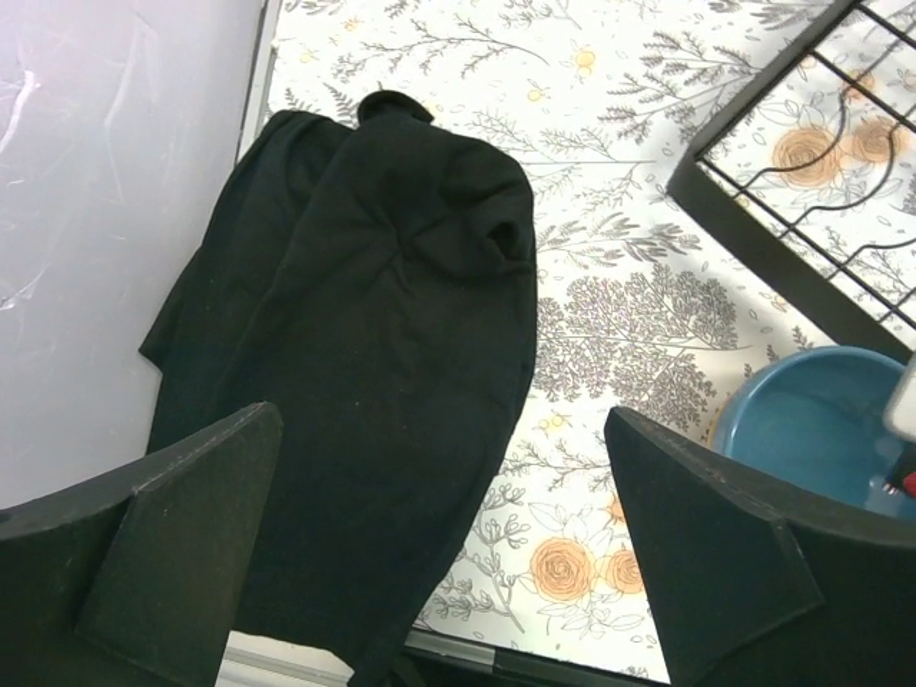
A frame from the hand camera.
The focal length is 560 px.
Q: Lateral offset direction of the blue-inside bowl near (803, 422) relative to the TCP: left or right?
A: right
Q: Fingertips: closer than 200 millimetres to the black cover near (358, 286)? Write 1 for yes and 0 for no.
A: 0
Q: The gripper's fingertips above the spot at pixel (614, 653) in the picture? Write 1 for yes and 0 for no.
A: 1
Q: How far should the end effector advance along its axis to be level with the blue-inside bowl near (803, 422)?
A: 7.2 centimetres
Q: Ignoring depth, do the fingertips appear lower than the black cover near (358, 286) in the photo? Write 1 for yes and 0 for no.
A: 1
